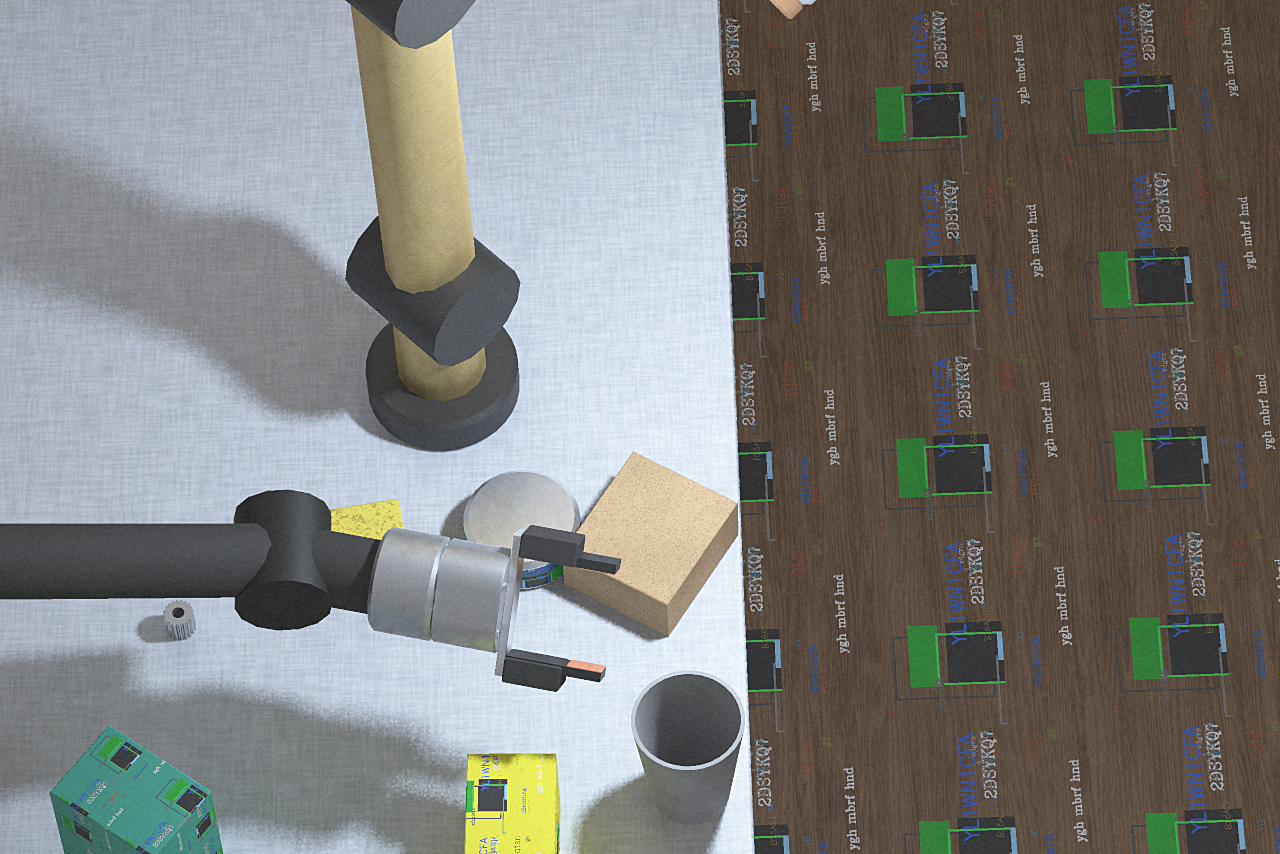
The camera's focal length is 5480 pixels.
Q1. Estimate how far from the lens the spot at (336, 261) is. Report lengths in centimeters.
A1. Close to 414 cm.

Q2. What is the direct line distance between the spot at (336, 261) and the box near (654, 542) (centimeters)?
A2. ~37 cm

Q3. From where the camera stands, is the spot at (747, 513) or the cup near (688, 743) closer?
A3. It's the cup near (688, 743).

Q4. Which is farther out, the box near (654, 542) or the spot at (754, 782)?
A4. The spot at (754, 782) is further.

